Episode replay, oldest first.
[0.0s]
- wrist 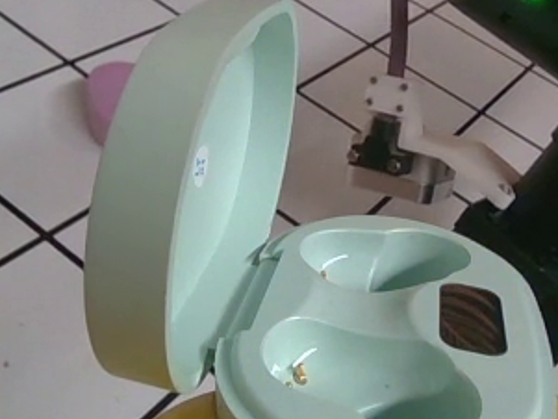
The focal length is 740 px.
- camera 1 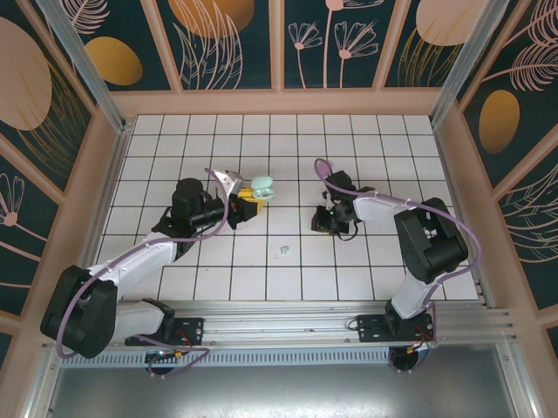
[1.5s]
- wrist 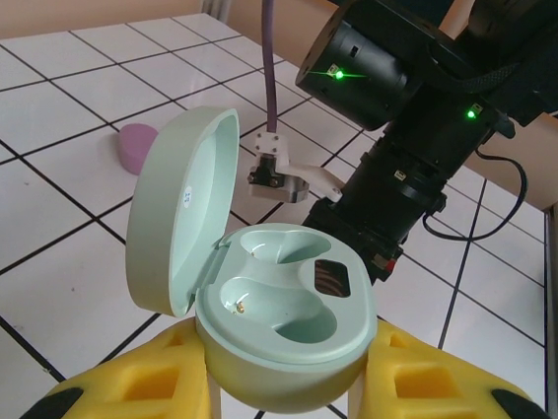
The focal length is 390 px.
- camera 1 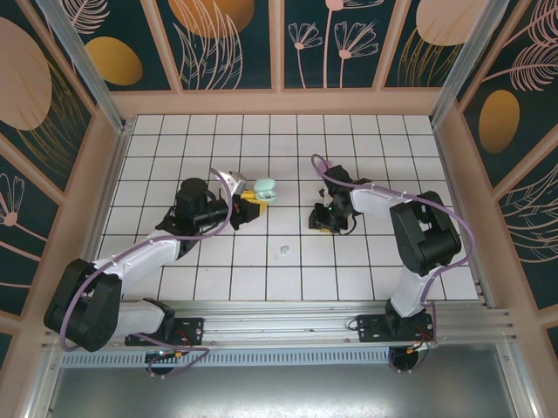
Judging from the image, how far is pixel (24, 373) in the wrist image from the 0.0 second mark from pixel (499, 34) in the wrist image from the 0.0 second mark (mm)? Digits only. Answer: 225
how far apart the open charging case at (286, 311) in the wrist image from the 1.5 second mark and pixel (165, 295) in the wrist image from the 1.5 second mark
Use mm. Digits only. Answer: 27
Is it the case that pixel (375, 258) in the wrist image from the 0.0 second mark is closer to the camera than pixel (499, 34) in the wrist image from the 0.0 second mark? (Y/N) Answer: Y
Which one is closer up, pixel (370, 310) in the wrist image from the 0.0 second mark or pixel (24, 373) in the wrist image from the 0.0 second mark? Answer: pixel (370, 310) in the wrist image from the 0.0 second mark
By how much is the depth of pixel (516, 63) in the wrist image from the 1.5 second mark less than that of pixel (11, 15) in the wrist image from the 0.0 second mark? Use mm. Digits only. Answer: 278
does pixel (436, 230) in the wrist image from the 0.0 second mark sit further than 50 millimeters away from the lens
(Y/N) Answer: Y
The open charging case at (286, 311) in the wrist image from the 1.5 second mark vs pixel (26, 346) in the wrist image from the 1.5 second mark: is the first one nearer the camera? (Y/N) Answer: Y
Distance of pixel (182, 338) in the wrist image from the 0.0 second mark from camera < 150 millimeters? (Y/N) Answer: Y
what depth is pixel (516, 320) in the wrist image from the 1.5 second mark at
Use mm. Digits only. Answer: 406
